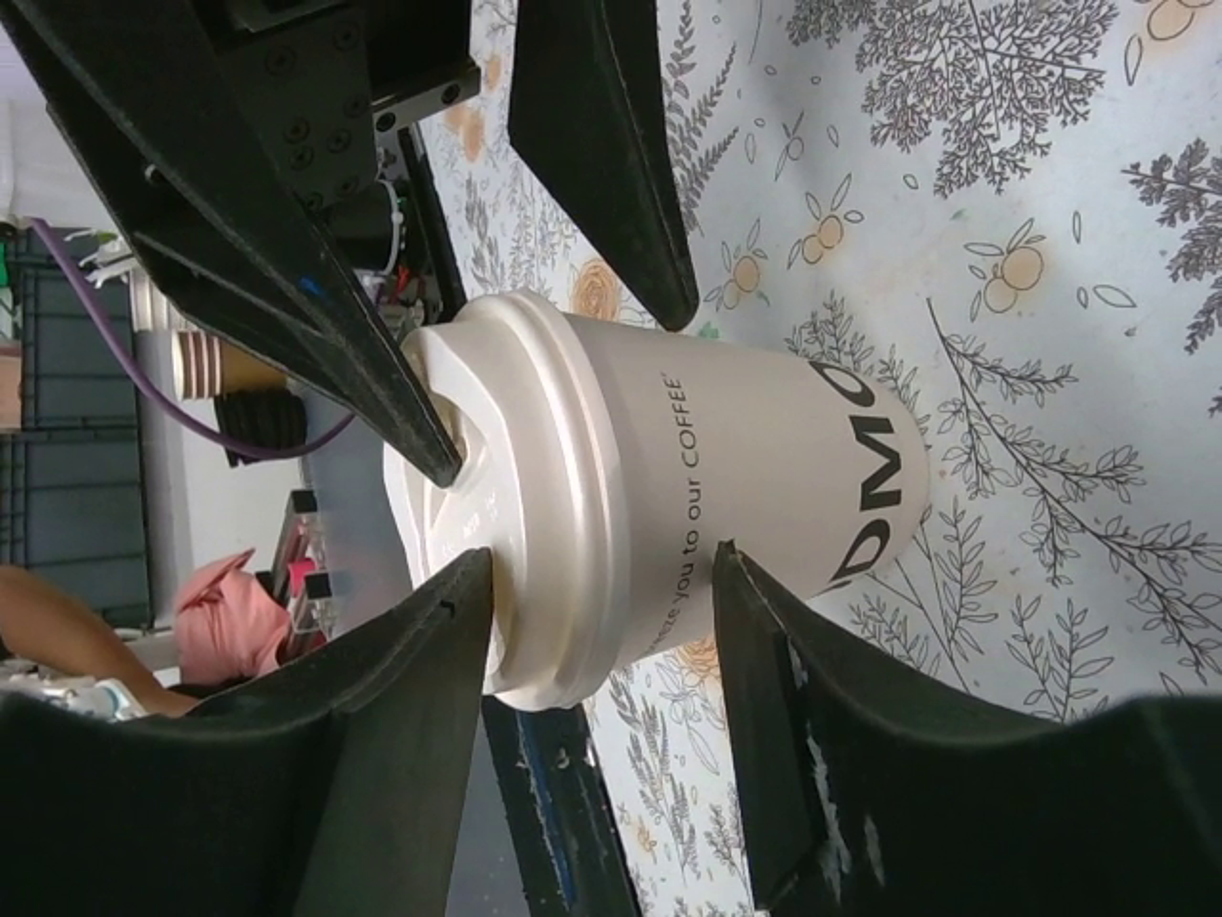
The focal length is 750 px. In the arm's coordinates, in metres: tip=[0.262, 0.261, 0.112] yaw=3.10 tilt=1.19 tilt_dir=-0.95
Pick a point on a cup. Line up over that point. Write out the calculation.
Cup: at (621, 447)
Going straight down, the gripper lands at: (882, 530)
Gap right in the picture ≈ 0.014 m (measured parallel to the ground, though from here the point appears left of the landing spot)
Gap up in the picture ≈ 0.024 m
Picture right, in the arm's axes = (cos(yaw), sin(yaw)) = (cos(3.10), sin(3.10)) = (-0.999, 0.042)
Picture up, in the arm's axes = (-sin(yaw), cos(yaw)) = (-0.042, -0.999)
Move = gap right * picture right + gap up * picture up = 0.014 * (-0.999, 0.042) + 0.024 * (-0.042, -0.999) = (-0.015, -0.023) m
New position = tip + move = (0.262, 0.261) + (-0.015, -0.023) = (0.247, 0.238) m
Distance to move = sqrt((-0.015)^2 + (-0.023)^2) = 0.027 m
Lined up already (within 0.02 m)? 0.027 >= 0.02, so no
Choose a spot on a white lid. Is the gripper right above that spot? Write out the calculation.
White lid: at (537, 495)
Going straight down, the gripper lands at: (882, 530)
Gap right in the picture ≈ 0.012 m (measured parallel to the ground, though from here the point appears left of the landing spot)
Gap up in the picture ≈ 0.016 m
Picture right, in the arm's axes = (cos(yaw), sin(yaw)) = (cos(3.10), sin(3.10)) = (-0.999, 0.042)
Picture up, in the arm's axes = (-sin(yaw), cos(yaw)) = (-0.042, -0.999)
Move = gap right * picture right + gap up * picture up = 0.012 * (-0.999, 0.042) + 0.016 * (-0.042, -0.999) = (-0.013, -0.015) m
New position = tip + move = (0.262, 0.261) + (-0.013, -0.015) = (0.249, 0.246) m
Distance to move = sqrt((-0.013)^2 + (-0.015)^2) = 0.01985 m
Lined up (within 0.02 m)? 0.01985 < 0.02, so yes
